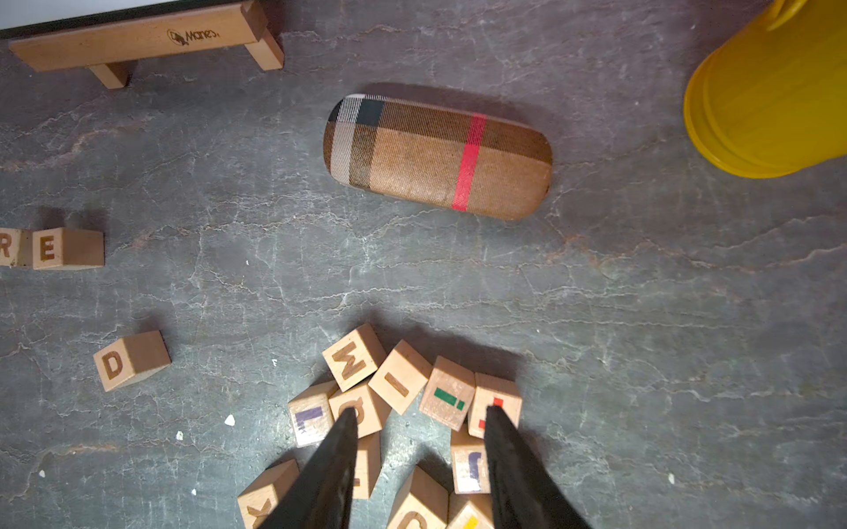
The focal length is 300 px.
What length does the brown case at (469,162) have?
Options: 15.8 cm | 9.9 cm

15.8 cm

